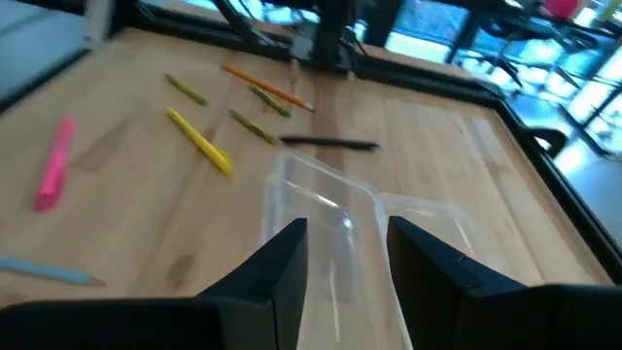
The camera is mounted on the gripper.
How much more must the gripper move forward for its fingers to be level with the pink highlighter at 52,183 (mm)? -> Counting only the direction the gripper points, the pink highlighter at 52,183 is ahead of the jaw tips by 179 millimeters.
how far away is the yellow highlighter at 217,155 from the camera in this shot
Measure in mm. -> The yellow highlighter at 217,155 appears at a camera distance of 369 millimeters.
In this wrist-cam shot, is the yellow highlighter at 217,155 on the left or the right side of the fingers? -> Compared with the jaws, the yellow highlighter at 217,155 is off to the left.
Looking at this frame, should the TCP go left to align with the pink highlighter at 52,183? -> yes
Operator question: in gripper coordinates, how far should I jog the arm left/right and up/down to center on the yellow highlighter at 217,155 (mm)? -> To center the yellow highlighter at 217,155 on the tool axis, the gripper moves 127 millimeters left and 49 millimeters down.
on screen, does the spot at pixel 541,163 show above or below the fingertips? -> In the photo, the spot at pixel 541,163 is above the fingertips.
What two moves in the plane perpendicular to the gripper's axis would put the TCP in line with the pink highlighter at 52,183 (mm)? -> The sideways and vertical offset from the gripper's axis to the pink highlighter at 52,183 is 261 millimeters left and 53 millimeters down.
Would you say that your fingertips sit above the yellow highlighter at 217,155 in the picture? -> No.
